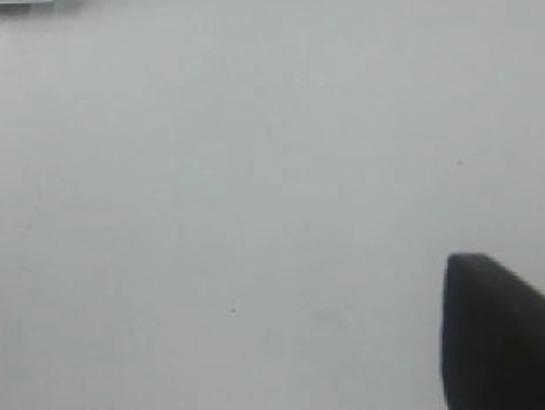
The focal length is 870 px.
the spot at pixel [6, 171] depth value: 433 millimetres
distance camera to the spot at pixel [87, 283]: 399 millimetres
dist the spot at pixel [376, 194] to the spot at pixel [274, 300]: 81 millimetres
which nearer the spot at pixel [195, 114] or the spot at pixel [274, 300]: The spot at pixel [274, 300]
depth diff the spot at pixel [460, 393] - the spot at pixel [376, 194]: -320 millimetres
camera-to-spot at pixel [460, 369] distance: 121 millimetres
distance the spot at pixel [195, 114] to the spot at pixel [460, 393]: 358 millimetres
